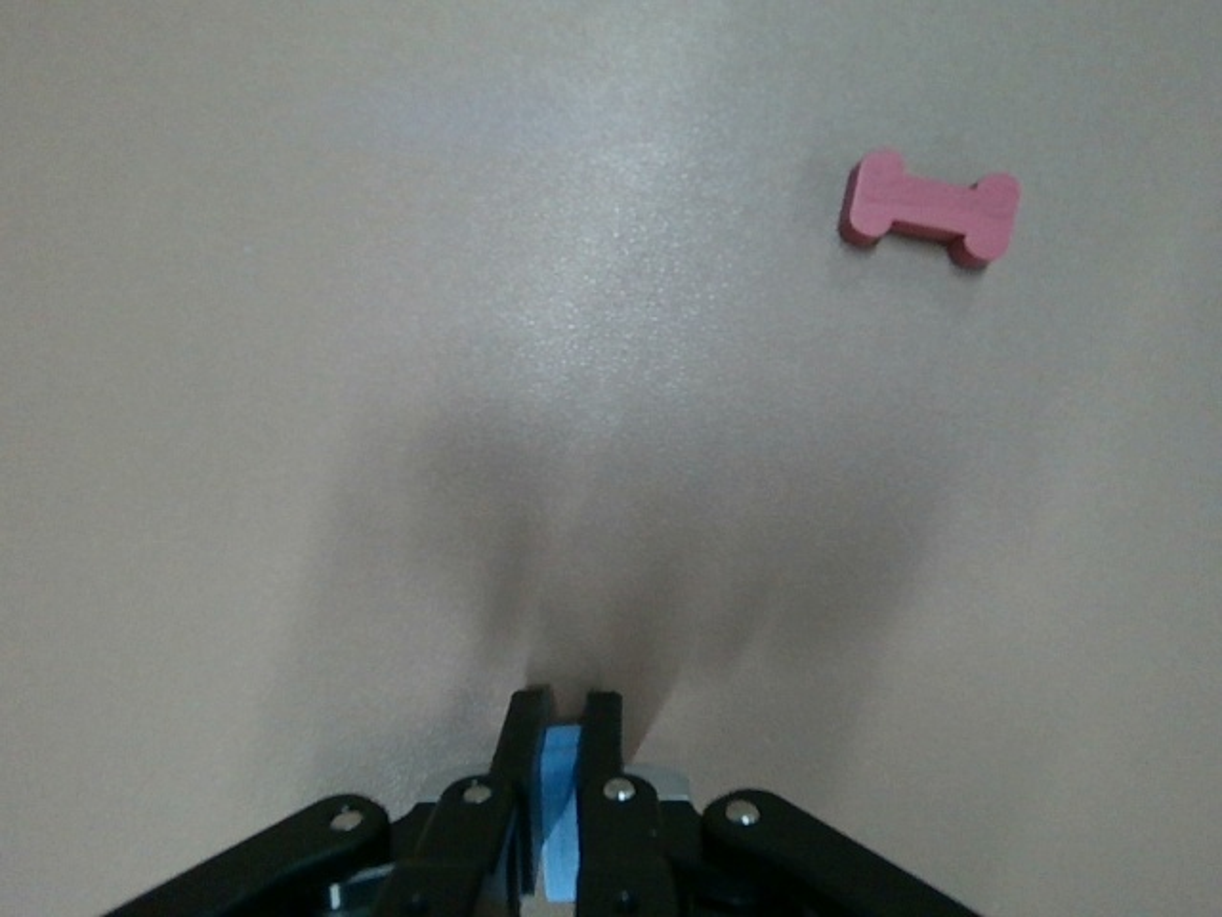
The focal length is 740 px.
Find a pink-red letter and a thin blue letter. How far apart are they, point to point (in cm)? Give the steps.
Pink-red letter: at (930, 207), depth ≈ 14.4 cm
Thin blue letter: at (556, 803), depth ≈ 13.9 cm
Difference in the image plane ≈ 13.6 cm
Depth difference = 14.4 − 13.9 = 0.5 cm
Distance = √(difference in the image plane² + depth difference²) = √(13.6² + 0.5²) = 13.6 cm
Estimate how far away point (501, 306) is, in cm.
15.3
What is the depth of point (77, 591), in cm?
15.7
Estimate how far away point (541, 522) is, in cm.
15.6
